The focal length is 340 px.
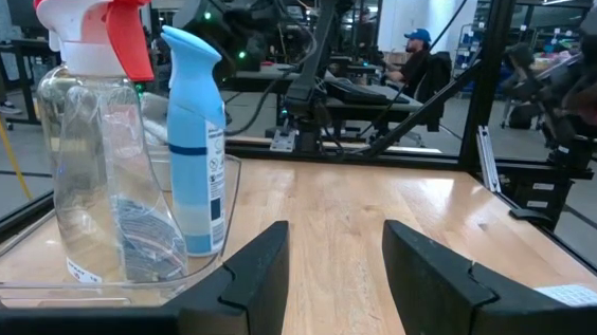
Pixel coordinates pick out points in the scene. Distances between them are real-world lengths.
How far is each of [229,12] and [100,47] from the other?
39.1 cm

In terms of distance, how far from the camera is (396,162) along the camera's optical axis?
755 mm

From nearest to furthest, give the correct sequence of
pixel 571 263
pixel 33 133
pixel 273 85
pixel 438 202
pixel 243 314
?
pixel 243 314, pixel 571 263, pixel 438 202, pixel 273 85, pixel 33 133

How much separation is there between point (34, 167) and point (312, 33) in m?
2.87

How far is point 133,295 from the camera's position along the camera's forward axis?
0.22 m

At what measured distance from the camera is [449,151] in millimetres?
813

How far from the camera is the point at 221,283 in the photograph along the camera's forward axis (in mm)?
66

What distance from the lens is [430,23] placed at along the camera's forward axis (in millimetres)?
3821

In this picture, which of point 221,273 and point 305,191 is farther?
point 305,191

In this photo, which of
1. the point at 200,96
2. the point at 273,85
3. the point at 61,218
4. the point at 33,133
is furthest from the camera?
the point at 33,133

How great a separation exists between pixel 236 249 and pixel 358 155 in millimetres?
413

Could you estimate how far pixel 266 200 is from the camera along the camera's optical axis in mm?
563

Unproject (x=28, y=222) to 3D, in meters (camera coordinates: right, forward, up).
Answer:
(-0.355, 0.449, -0.072)

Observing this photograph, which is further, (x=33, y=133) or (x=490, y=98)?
(x=33, y=133)

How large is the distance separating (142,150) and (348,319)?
0.24m

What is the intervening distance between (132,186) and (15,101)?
4.66m

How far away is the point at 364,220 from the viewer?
0.51 metres

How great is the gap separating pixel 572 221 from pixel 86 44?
2.98 m

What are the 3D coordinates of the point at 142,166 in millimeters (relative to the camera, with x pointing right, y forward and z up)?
(-100, 219, 1)

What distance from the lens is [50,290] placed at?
337 millimetres

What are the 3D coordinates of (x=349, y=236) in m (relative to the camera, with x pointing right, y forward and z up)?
(0.070, 0.466, -0.094)

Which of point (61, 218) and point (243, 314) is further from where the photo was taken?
point (61, 218)

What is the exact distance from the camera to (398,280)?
3.59 inches
